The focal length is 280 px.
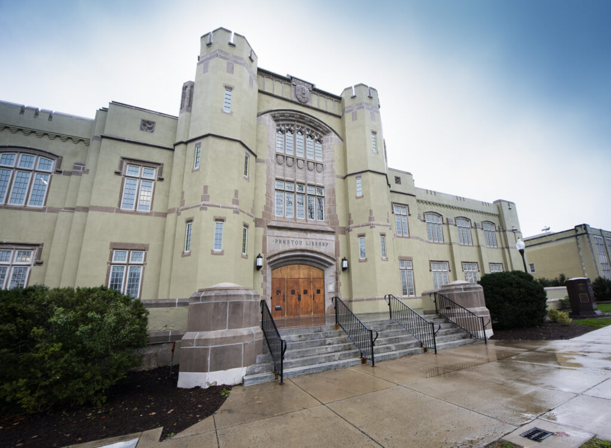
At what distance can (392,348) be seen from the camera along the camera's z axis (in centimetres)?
927

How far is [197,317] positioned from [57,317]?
9.26ft

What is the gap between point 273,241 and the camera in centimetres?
1359

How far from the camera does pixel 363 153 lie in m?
16.2

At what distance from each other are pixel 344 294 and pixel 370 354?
5.93m

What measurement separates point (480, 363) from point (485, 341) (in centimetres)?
359

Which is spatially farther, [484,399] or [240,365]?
[240,365]

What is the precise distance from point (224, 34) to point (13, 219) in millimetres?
12032

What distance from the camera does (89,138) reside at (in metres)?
12.3

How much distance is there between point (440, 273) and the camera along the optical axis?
21078 millimetres

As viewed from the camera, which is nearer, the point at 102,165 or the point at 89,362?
the point at 89,362

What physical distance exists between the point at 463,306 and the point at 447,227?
37.3 ft

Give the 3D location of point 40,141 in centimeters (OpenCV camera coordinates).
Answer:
(-1116, -349, 1166)

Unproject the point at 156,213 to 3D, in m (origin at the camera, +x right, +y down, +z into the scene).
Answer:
(-6.65, -0.48, 12.34)

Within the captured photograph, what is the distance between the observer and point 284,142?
15664mm

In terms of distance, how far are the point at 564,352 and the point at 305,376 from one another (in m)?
7.87

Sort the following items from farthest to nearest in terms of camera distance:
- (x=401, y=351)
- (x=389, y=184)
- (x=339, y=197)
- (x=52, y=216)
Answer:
1. (x=389, y=184)
2. (x=339, y=197)
3. (x=52, y=216)
4. (x=401, y=351)

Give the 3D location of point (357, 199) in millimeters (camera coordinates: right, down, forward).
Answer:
(2933, -1390, 15758)

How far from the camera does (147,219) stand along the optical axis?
12148mm

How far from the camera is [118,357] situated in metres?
6.38

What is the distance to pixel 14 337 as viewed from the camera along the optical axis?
5.64 metres

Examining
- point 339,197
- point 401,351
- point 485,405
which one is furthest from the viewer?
point 339,197
